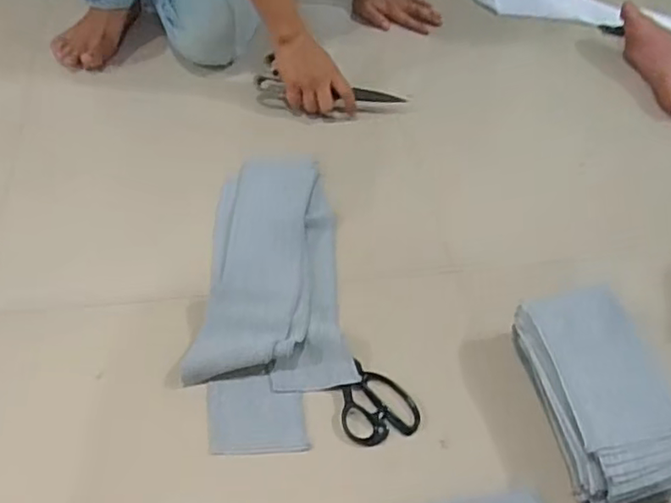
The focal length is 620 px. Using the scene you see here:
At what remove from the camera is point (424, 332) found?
2.470ft

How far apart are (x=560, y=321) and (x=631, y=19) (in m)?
0.789

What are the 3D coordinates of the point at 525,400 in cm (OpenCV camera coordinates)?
(21.4, 16.8, 69.6)

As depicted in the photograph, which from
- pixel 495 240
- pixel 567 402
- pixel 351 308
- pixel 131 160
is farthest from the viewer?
pixel 131 160

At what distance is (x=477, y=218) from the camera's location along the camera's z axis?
920 mm

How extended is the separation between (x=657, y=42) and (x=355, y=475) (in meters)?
0.954

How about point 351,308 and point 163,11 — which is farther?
point 163,11

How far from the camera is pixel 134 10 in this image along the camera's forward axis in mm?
1185

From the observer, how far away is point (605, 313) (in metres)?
0.690

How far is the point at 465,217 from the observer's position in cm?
91.1

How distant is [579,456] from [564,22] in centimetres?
102.9

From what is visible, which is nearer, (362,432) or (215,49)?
(362,432)

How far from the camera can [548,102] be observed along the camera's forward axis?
117.0 centimetres

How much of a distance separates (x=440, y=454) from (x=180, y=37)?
795 millimetres

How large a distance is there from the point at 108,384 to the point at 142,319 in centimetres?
9.1

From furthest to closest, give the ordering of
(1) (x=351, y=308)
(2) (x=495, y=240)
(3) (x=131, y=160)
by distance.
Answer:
1. (3) (x=131, y=160)
2. (2) (x=495, y=240)
3. (1) (x=351, y=308)

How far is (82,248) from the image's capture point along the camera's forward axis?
35.48 inches

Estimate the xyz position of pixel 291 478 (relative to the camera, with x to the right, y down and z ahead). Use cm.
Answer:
(-4.5, 22.9, 62.5)

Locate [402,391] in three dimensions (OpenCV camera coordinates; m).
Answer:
(0.075, 0.156, 0.690)

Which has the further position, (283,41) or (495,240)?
(283,41)

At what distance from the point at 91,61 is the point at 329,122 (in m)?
0.427

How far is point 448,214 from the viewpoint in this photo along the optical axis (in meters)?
0.911

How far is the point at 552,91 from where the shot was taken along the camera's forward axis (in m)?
1.186
